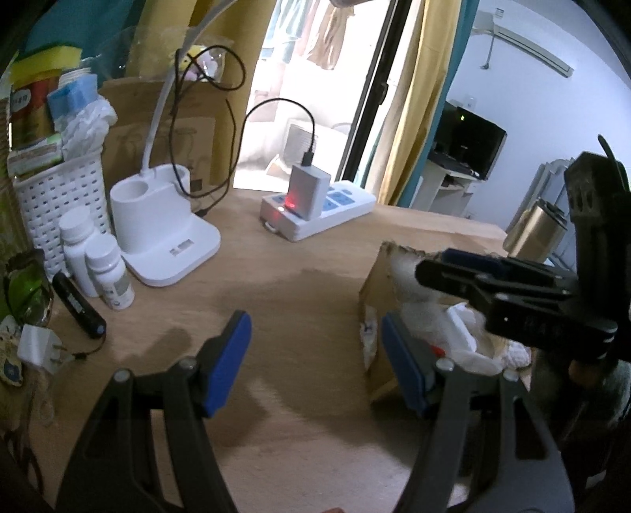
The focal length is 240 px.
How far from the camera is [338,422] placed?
0.142 metres

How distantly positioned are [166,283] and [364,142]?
119.1 cm

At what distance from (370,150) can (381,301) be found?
1206 millimetres

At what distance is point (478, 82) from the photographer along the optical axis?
4.170 ft

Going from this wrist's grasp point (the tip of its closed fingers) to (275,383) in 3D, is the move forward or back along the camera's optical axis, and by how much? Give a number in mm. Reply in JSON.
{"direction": "forward", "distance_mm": 26}

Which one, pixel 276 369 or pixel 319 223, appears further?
pixel 319 223

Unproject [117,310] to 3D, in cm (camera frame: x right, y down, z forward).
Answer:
(-17.0, 4.8, 15.4)

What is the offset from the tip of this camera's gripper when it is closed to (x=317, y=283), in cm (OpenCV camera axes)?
(0.4, -0.5, 11.7)

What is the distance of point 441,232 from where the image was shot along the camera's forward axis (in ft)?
1.378

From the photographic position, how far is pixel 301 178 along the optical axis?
0.860ft

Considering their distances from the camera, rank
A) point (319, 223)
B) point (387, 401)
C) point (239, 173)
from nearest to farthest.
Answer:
point (387, 401) < point (319, 223) < point (239, 173)

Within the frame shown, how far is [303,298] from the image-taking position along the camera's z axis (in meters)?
0.227

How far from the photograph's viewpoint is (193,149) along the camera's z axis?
0.264m

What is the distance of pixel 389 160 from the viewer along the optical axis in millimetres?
887

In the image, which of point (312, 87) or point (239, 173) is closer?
point (312, 87)

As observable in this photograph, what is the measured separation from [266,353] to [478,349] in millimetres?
203

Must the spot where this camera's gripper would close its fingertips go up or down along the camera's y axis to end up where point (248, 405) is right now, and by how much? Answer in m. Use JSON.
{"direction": "down", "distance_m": 0.069}

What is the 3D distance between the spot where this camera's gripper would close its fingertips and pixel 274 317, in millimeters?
82

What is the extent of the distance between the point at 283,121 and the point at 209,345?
2.533 meters

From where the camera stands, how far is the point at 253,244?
0.884ft

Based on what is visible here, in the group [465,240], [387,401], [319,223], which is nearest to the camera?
[387,401]

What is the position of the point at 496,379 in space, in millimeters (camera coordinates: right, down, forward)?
(69, 47, 62)

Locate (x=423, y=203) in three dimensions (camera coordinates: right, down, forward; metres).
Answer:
(0.609, -0.288, 1.227)

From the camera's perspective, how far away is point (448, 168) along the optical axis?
3.554 feet

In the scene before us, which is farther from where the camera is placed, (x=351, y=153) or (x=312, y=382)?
(x=351, y=153)

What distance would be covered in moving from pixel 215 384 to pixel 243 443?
0.090 meters

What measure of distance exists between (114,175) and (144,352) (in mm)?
197
